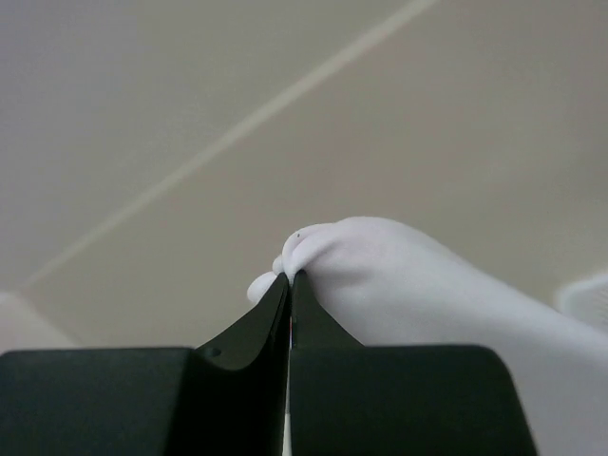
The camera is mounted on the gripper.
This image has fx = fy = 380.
Question: How much distance separates the camera from the point at (193,276)? Answer in mm. Format: JSON
Answer: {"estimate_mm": 662}

Question: How far back from the lens is the point at (217,45)? Answer in mm. Format: JSON
Answer: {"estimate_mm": 444}

Question: what depth is the point at (505,15) at
Answer in mm. Format: JSON
Answer: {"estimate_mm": 375}

Question: Which one is farther, camera-wise: the point at (390,61) or the point at (577,242)? Format: JSON
Answer: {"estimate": "point at (577,242)"}

Question: Relative to the camera, is the point at (199,262) farther off than the point at (276,332)? Format: JSON
Answer: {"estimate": true}

